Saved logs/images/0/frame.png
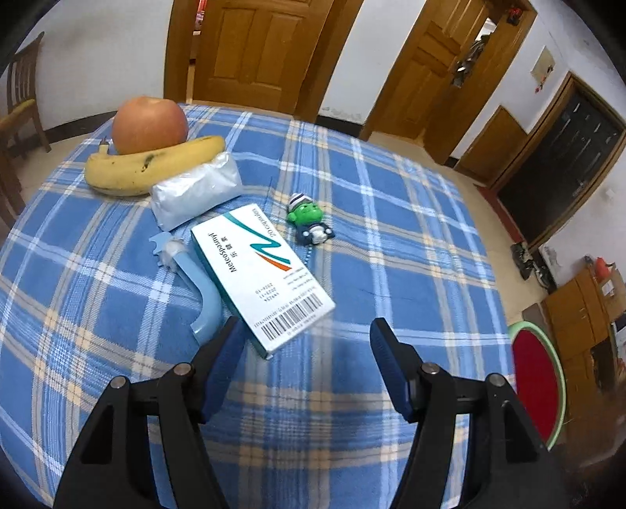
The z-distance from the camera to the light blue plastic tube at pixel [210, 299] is 12.0 centimeters.
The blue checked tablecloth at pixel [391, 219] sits 22.9 centimeters from the camera.
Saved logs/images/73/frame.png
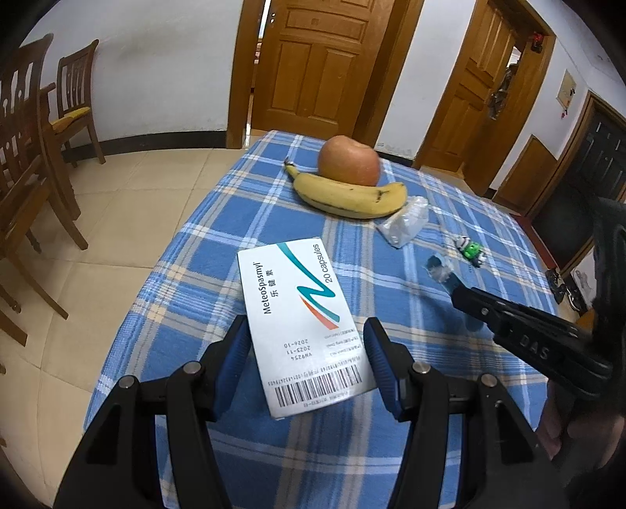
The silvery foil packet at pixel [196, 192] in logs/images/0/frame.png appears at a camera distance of 15.0 centimeters.
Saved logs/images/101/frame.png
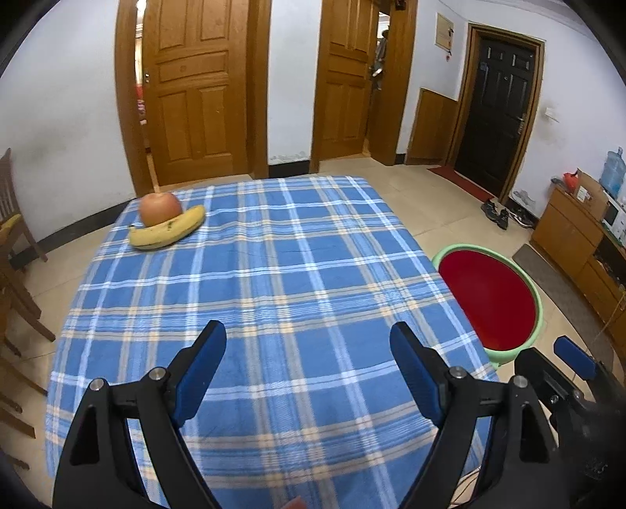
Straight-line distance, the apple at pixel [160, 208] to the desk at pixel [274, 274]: 21.3 centimeters.
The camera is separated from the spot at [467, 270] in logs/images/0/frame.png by 22.5 centimeters.
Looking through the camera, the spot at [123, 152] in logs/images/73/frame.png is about 121.9 centimeters away.
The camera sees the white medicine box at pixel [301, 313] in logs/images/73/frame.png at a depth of 11.0 centimeters.
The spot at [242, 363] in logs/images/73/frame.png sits 9.7 centimeters from the camera.
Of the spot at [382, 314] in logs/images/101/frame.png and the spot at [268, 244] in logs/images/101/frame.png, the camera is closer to the spot at [382, 314] in logs/images/101/frame.png.
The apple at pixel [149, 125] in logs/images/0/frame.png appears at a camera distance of 14.1 centimeters.
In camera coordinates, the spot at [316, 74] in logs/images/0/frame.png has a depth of 113.9 centimeters.
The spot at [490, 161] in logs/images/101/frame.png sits 202.6 centimeters from the camera.
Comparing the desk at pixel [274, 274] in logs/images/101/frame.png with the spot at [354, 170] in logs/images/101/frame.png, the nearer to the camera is the desk at pixel [274, 274] in logs/images/101/frame.png.
